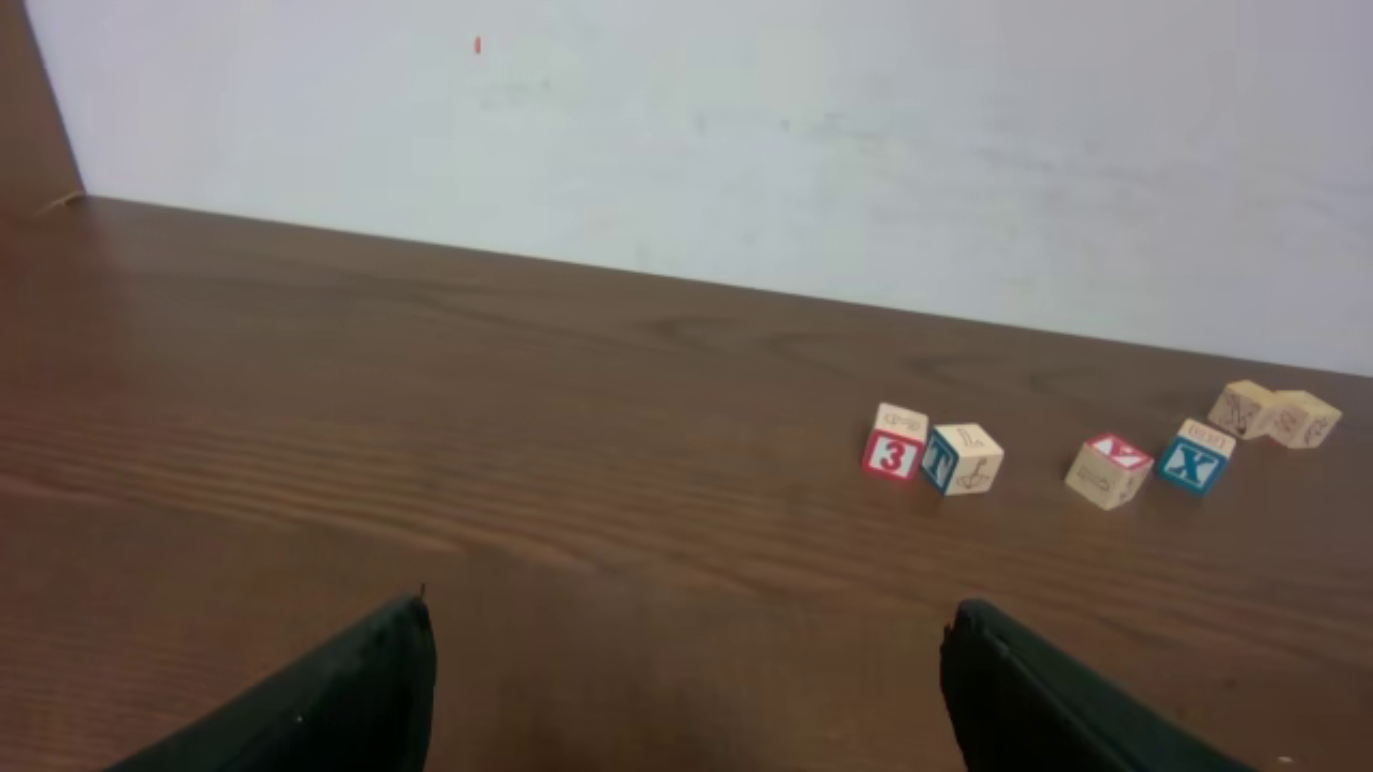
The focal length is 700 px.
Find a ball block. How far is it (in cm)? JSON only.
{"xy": [1303, 417], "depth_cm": 48.1}
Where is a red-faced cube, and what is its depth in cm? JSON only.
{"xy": [893, 453], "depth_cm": 39.6}
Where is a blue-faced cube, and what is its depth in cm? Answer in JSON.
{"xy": [1198, 451], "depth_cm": 41.9}
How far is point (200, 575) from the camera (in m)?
0.287
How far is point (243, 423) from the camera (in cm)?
37.3
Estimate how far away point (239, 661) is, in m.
0.258
